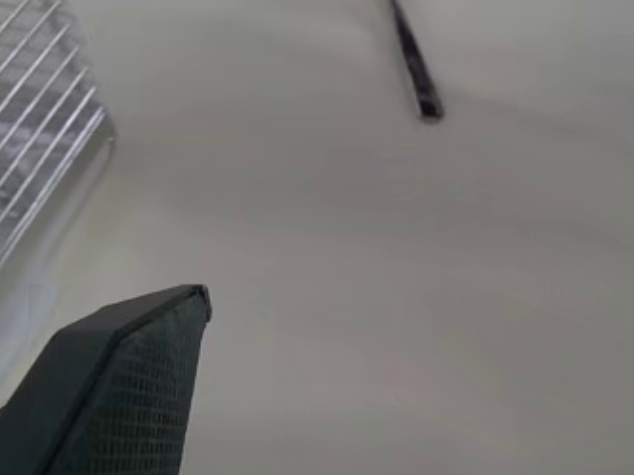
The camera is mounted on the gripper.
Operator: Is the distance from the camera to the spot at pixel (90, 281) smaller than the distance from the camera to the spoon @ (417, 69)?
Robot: Yes
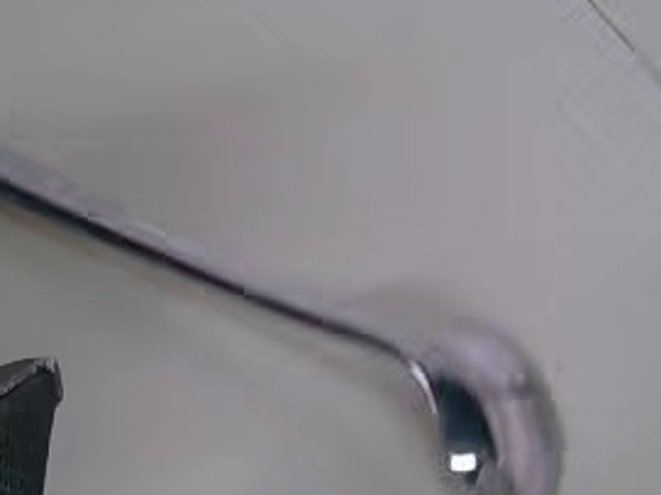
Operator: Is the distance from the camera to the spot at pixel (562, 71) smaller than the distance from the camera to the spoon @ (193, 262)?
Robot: No
